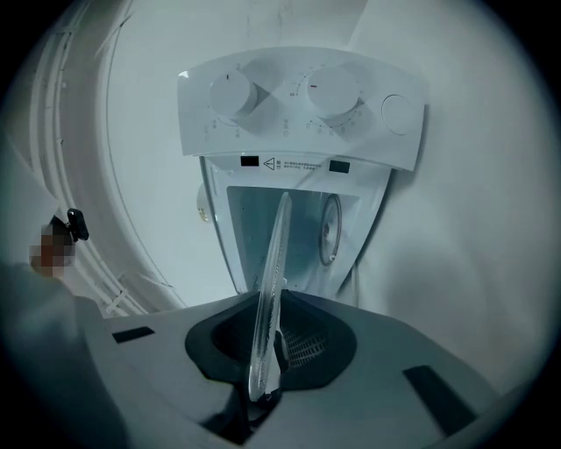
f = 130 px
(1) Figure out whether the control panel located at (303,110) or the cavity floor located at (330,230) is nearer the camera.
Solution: the control panel
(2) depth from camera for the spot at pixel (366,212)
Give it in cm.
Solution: 15.7 centimeters
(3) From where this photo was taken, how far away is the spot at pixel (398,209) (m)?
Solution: 0.134 meters
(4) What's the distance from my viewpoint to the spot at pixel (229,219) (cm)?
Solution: 19.6 centimeters
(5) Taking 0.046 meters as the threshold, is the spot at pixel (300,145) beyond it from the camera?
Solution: yep
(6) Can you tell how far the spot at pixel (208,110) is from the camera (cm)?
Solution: 8.9 centimeters
